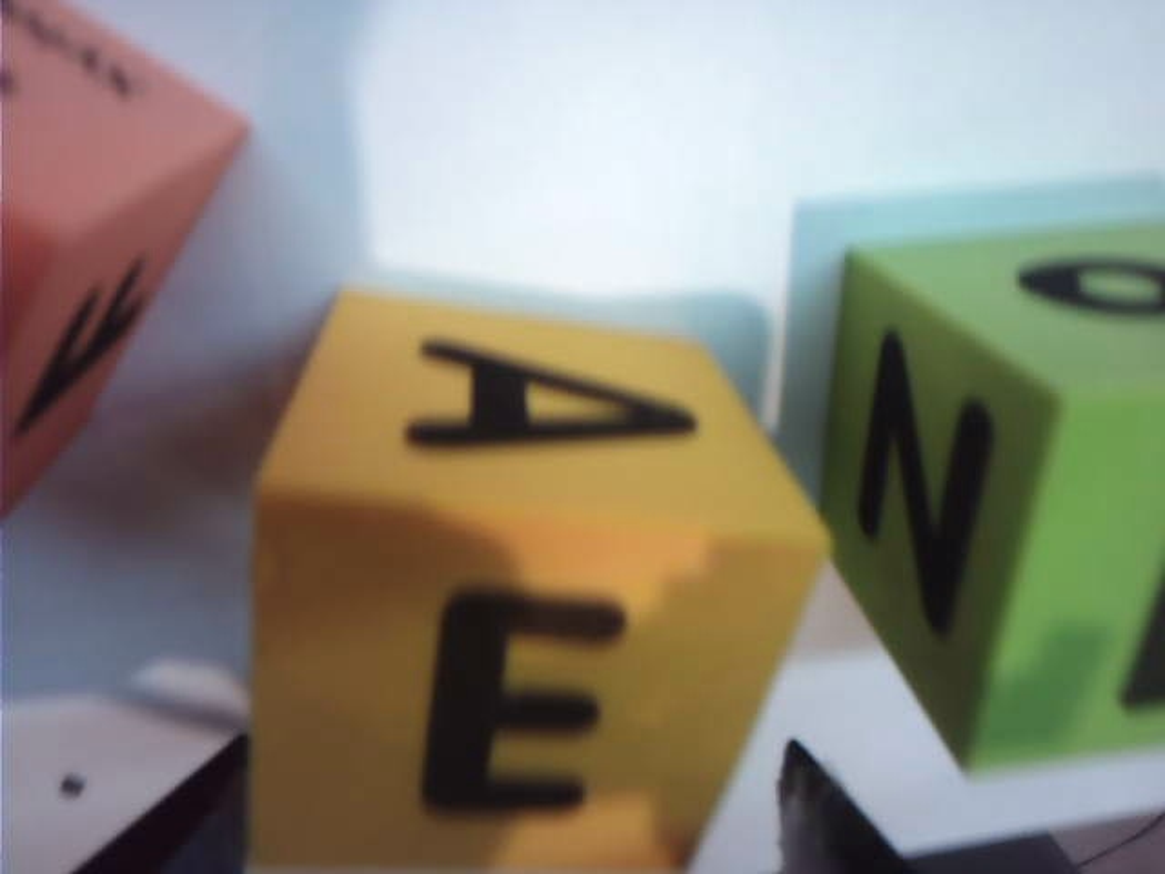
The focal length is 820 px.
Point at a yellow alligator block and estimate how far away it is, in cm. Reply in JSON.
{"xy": [528, 583], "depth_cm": 7.4}
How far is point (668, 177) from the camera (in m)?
0.106
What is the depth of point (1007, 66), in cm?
10.5
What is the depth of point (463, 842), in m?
0.090
